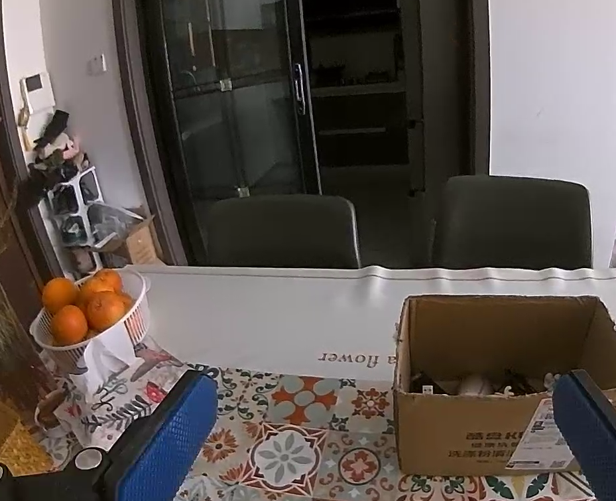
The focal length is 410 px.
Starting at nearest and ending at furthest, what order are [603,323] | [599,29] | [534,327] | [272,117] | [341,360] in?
1. [603,323]
2. [534,327]
3. [341,360]
4. [599,29]
5. [272,117]

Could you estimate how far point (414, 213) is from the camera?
1.882 meters

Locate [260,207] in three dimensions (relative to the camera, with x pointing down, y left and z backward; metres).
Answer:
(-0.097, 0.108, -0.923)

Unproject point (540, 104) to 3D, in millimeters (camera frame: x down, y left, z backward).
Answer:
(-550, -831, -1250)

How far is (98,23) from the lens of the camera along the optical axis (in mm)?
1552

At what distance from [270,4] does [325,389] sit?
152.1 cm

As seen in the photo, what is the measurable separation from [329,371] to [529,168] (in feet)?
4.078

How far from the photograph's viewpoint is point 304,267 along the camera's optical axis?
2.929 feet

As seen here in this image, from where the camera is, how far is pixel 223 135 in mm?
1808

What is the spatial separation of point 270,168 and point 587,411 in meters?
1.825

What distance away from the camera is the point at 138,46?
1.620m

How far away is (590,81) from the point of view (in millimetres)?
1144

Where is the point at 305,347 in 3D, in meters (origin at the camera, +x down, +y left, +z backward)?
(0.153, 0.007, -0.637)

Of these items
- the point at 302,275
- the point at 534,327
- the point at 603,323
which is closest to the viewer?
the point at 603,323

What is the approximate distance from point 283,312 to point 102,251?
1.549m

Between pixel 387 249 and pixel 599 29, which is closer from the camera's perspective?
pixel 599 29

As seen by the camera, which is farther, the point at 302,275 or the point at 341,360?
the point at 302,275

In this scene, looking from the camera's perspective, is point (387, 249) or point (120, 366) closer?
point (120, 366)

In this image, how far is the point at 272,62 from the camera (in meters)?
1.582

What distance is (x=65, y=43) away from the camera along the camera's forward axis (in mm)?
1636

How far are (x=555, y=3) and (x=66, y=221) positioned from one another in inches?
94.09

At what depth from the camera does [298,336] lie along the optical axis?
66.1cm

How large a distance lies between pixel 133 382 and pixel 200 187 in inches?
61.78
